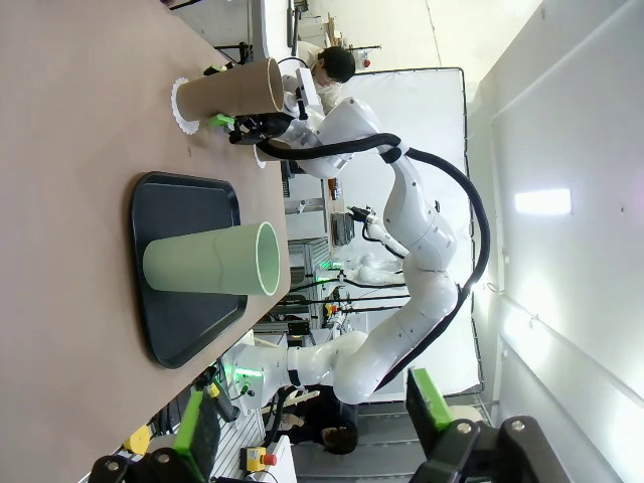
**Question:** quick check: the tan cup at (230, 92) or the mint cup at (205, 260) closer to cam?
a) the tan cup b) the mint cup
**Answer:** b

**Question:** quick check: the tray at (186, 196) or the surface at (78, 306) closer to cam?
a) the tray at (186, 196) b) the surface at (78, 306)
**Answer:** b

**Question:** quick check: the surface at (243, 291) or the surface at (316, 263) closer to cam?
a) the surface at (243, 291) b) the surface at (316, 263)
**Answer:** a

**Question:** quick check: the surface at (552, 238) or the surface at (422, 50) closer to cam?
a) the surface at (422, 50) b) the surface at (552, 238)
**Answer:** b

**Question:** Estimate, in the real 3D scene, the distance from the tan cup at (230, 92) to the tray at (186, 196).
a) 0.4 ft b) 0.6 ft
**Answer:** b

**Question:** Depth to the surface at (464, 50), please.
a) 17.5 ft b) 26.9 ft c) 41.4 ft d) 11.4 ft
**Answer:** d

**Question:** Estimate how far from the lens the surface at (394, 90) is.
a) 4.7 ft b) 3.1 ft c) 10.6 ft d) 7.1 ft
**Answer:** c

